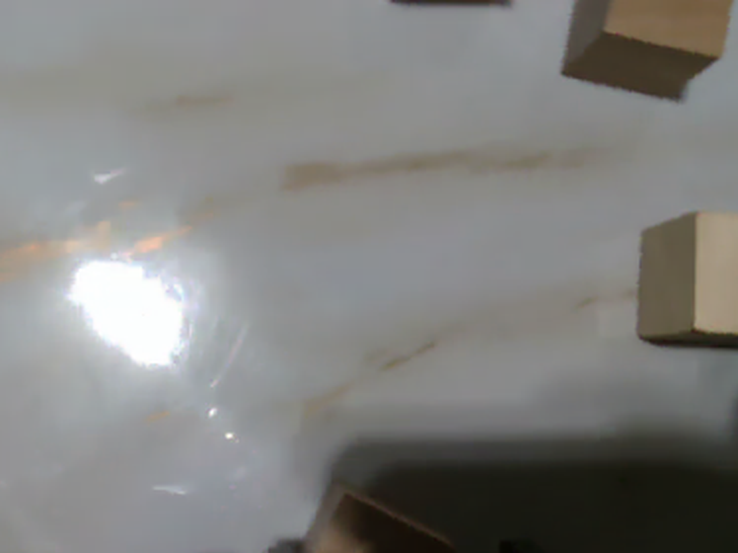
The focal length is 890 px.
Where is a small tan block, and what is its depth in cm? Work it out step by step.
Position in the image: (725, 263)
Endpoints: (725, 340), (728, 214)
Span in pixels = sqrt((728 - 725)**2 + (340 - 214)**2) = 126 px
Physical span ~ 3.1 cm
Distance from the camera = focal length * physical span / span in pixels = 890 * 3.1 / 126 = 21.9 cm
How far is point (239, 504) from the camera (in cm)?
24.1
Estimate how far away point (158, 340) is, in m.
0.242
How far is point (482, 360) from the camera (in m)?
0.244
